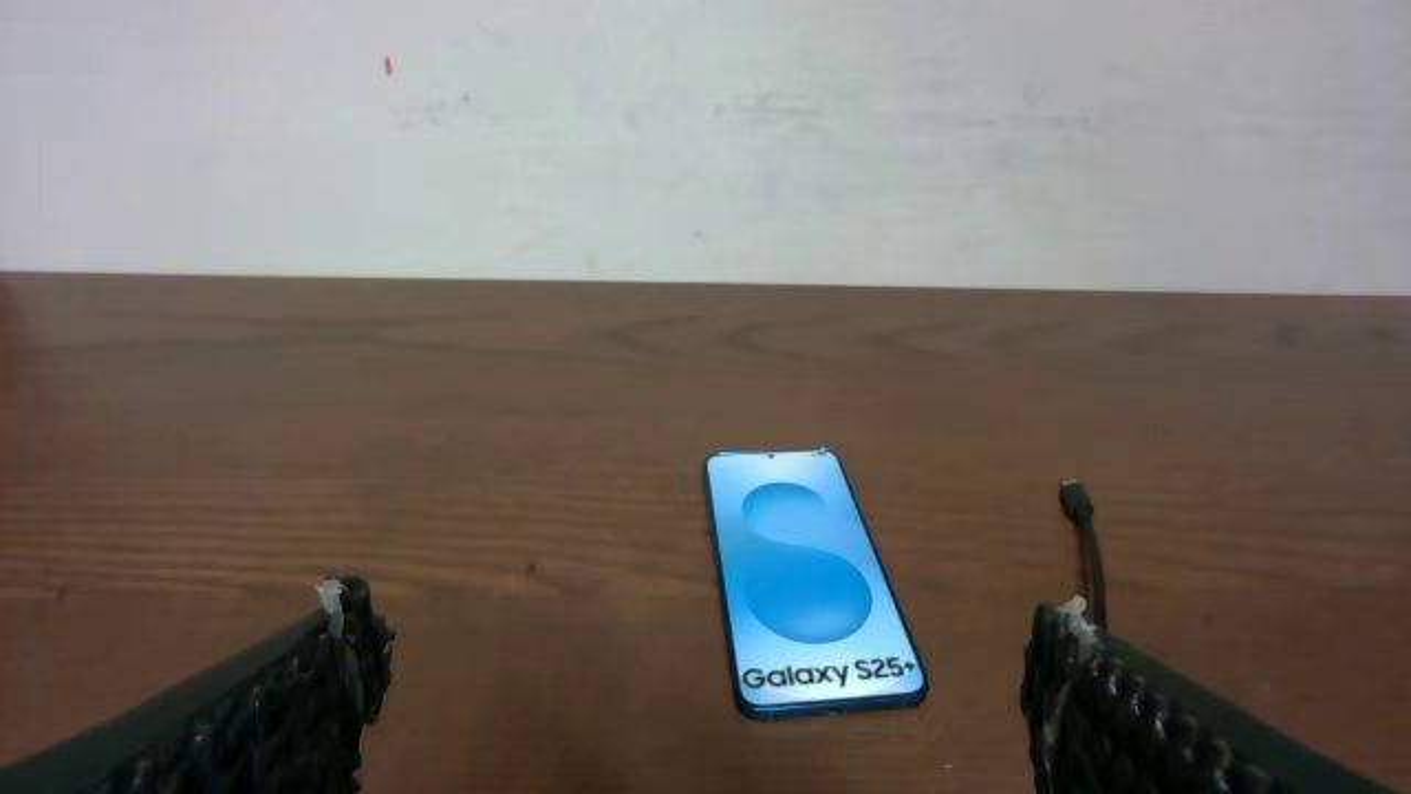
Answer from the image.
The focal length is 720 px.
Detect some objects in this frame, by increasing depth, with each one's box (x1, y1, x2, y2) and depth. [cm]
1. blue smartphone: [706, 450, 928, 719]; 29.6 cm
2. black cable: [1058, 481, 1107, 629]; 37.2 cm

